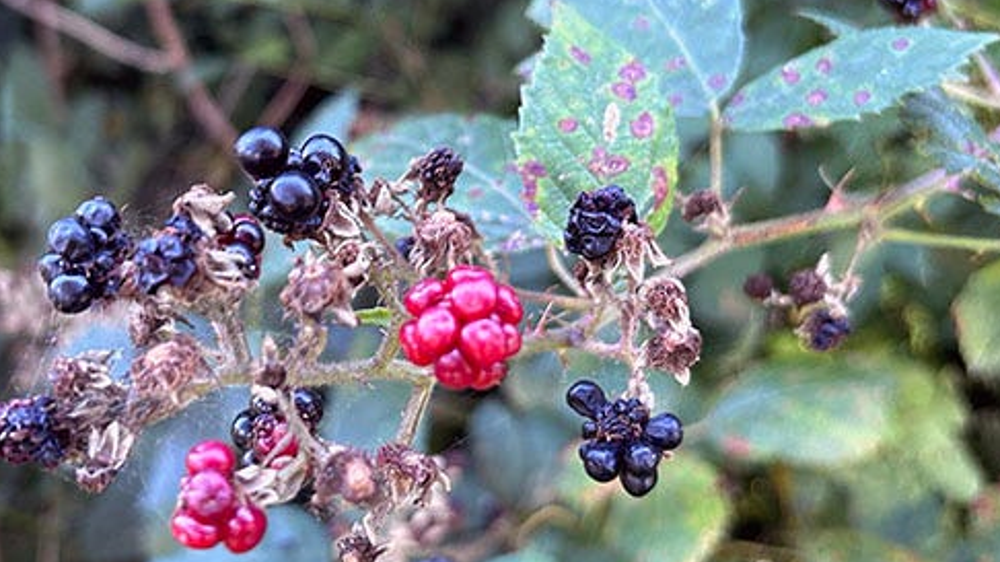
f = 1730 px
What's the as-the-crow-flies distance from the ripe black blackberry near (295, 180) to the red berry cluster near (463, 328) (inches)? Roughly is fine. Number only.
1
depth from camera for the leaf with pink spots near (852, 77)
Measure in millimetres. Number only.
221
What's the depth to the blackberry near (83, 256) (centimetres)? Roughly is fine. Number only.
20
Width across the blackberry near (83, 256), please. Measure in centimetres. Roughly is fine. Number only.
1
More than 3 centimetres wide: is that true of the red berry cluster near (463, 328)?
No.
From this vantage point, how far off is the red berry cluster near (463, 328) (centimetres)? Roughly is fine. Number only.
19
